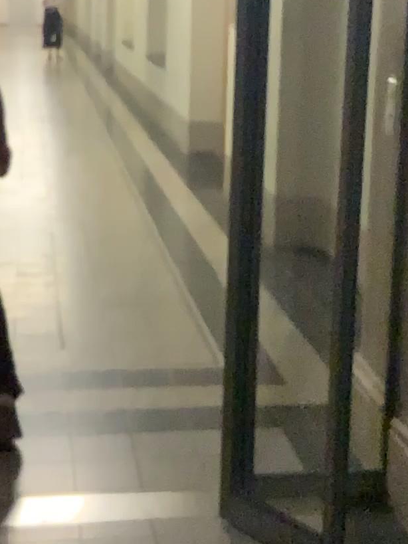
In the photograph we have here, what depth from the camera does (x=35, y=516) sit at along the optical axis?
3063 millimetres

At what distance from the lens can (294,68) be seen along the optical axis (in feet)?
14.7

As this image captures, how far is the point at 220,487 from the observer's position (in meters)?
3.27

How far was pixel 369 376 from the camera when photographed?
9.49ft

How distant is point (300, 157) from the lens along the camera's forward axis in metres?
4.47

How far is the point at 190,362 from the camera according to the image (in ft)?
14.2

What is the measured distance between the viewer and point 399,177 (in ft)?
9.98

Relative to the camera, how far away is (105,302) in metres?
4.91

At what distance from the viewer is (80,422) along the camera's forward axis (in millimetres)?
3725
